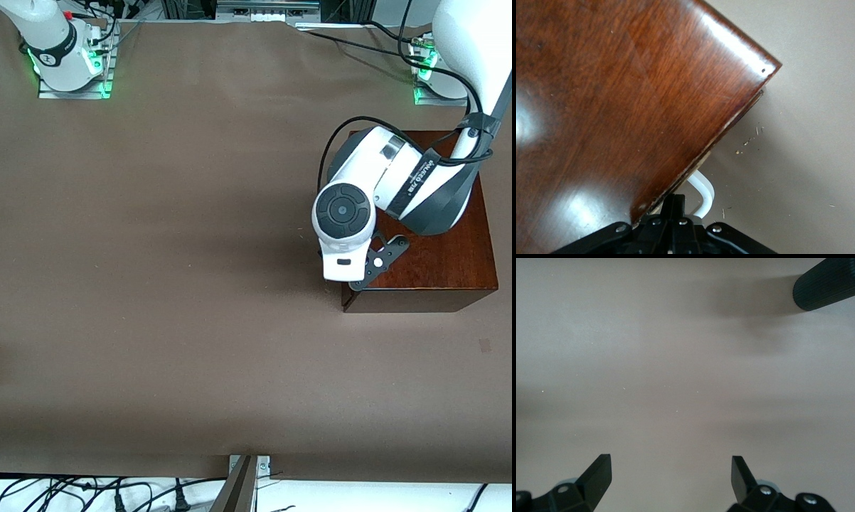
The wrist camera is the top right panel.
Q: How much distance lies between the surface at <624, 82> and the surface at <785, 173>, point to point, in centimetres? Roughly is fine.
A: roughly 27cm
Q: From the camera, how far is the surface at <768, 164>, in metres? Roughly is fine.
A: roughly 0.29m
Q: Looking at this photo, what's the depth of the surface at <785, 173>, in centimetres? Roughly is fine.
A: roughly 29cm
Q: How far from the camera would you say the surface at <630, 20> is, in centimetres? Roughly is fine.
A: roughly 10cm
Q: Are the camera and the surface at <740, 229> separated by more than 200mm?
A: yes
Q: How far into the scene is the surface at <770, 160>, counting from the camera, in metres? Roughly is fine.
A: roughly 0.29m
